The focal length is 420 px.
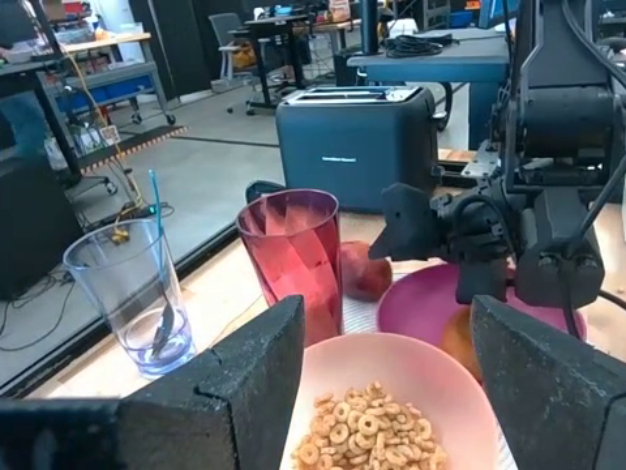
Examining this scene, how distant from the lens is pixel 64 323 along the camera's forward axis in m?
2.045

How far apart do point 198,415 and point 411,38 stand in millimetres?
1281

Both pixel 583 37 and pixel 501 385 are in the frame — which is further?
pixel 583 37

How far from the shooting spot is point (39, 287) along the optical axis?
2.373 m

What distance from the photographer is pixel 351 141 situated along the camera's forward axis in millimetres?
623

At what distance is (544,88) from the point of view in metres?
0.293

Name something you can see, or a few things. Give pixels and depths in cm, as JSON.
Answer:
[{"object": "brown bun", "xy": [459, 342], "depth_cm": 39.2}, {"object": "teal-handled spoon", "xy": [159, 226], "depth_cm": 41.5}]

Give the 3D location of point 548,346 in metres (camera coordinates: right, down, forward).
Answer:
(0.042, 0.020, 0.071)

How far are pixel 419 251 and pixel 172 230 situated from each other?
254.8 centimetres

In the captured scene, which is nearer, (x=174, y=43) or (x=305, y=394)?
(x=305, y=394)

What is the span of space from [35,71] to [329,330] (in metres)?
3.520

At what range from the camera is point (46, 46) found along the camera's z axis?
3093 mm

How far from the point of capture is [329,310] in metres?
0.394

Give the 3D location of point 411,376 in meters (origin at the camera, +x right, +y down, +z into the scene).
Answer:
(0.081, 0.116, 0.339)

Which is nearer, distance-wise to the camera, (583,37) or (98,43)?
(583,37)

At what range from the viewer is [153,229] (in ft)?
1.395

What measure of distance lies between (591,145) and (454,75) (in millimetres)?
794

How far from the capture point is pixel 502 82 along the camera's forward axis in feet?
3.076
